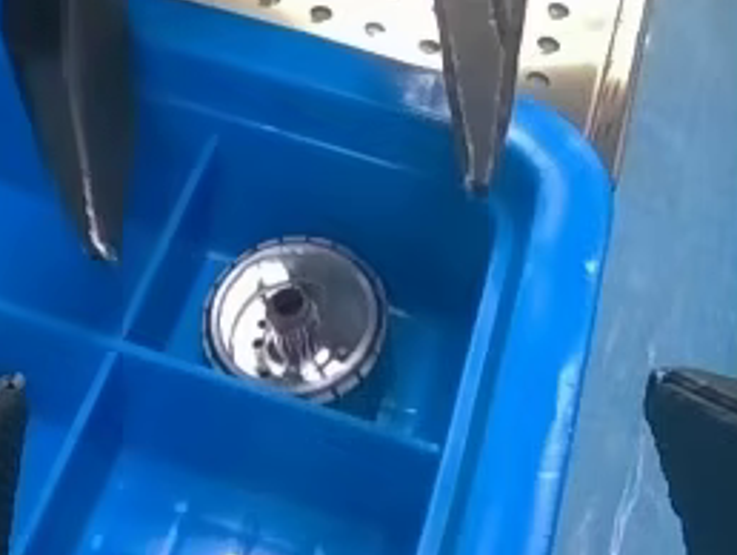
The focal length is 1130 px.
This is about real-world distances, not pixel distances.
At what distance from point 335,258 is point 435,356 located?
3.1 centimetres

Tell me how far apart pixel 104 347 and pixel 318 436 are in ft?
0.130

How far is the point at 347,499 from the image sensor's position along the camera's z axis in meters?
0.198

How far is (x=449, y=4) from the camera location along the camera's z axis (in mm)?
168

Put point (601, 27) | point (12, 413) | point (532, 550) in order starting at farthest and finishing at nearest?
point (601, 27) > point (532, 550) > point (12, 413)

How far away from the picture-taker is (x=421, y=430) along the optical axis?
215mm

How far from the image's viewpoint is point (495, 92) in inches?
6.35

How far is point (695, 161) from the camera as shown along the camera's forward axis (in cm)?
29.0

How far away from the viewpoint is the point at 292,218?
22.3cm

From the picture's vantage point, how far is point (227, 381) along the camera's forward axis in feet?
0.612

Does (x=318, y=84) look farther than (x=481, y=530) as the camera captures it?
Yes

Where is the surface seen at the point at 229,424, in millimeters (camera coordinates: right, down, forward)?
(-24, 26, 193)

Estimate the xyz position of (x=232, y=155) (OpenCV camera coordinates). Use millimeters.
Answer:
(-26, -23, 214)

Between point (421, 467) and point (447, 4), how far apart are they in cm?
7.3

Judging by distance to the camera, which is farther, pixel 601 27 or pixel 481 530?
pixel 601 27

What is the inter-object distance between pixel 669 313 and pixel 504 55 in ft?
0.365

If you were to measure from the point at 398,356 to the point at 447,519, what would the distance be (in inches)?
2.30

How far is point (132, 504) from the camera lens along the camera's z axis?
0.648 ft

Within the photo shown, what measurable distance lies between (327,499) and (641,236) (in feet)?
0.360

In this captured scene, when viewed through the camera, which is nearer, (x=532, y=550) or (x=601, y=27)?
(x=532, y=550)

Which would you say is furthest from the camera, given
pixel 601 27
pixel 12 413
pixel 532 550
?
pixel 601 27

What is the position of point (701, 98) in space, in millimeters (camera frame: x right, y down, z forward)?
(86, -46, 306)

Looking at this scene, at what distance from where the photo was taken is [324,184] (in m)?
0.215
